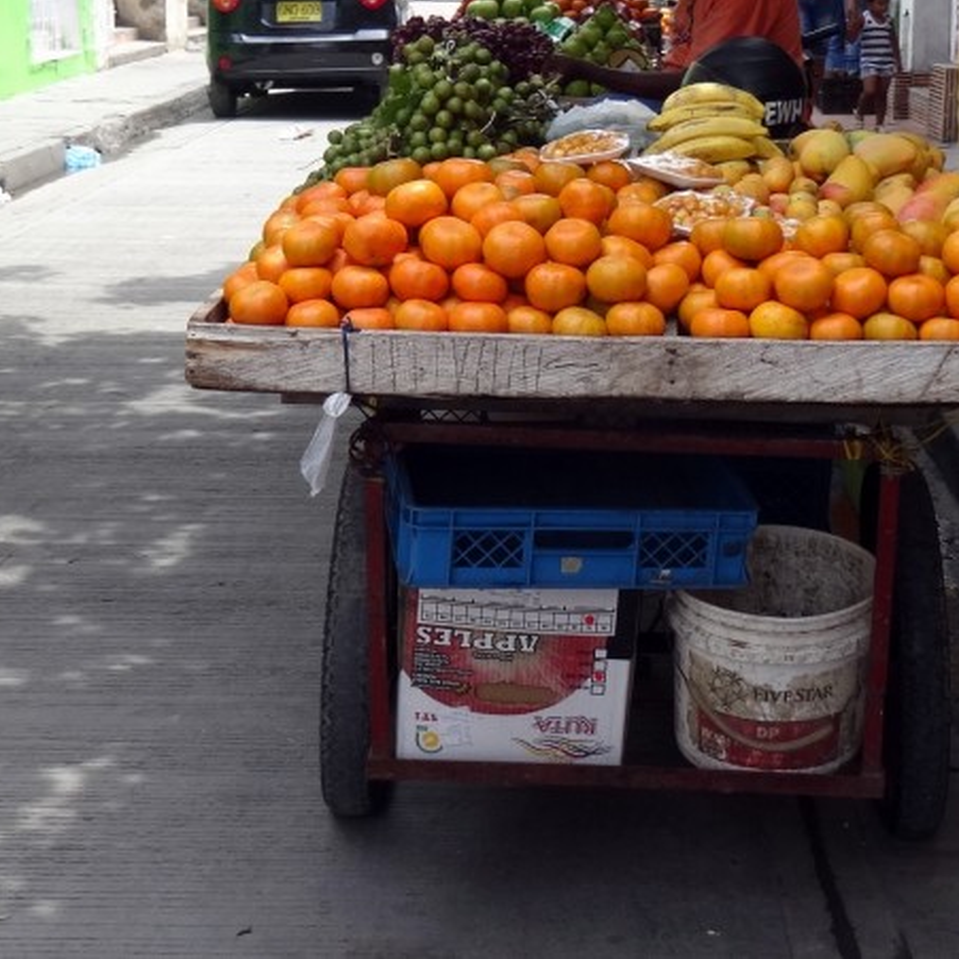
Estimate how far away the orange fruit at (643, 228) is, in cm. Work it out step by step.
Opposite edges: (611, 212), (671, 237)
Physical size ≈ 11.1 cm
Size in the image = √((671 - 611)² + (237 - 212)²) = 65 px
Focal length ≈ 1980 px
Distance from the camera = focal length · physical size / size in the image = 1980 · 11.1 / 65 = 338.1 cm
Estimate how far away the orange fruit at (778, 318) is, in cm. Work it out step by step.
Opposite edges: (747, 320), (808, 320)
Physical size ≈ 9.4 cm
Size in the image = 808 - 747 = 61 px
Distance from the camera = focal length · physical size / size in the image = 1980 · 9.4 / 61 = 305.1 cm
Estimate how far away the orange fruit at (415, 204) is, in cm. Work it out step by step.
Opposite edges: (388, 217), (441, 187)
Physical size ≈ 10.6 cm
Size in the image = √((441 - 388)² + (217 - 187)²) = 61 px
Distance from the camera = focal length · physical size / size in the image = 1980 · 10.6 / 61 = 344.1 cm
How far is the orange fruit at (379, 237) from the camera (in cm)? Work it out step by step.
Opposite edges: (342, 240), (409, 240)
Physical size ≈ 11.2 cm
Size in the image = 409 - 342 = 67 px
Distance from the camera = focal length · physical size / size in the image = 1980 · 11.2 / 67 = 331.0 cm
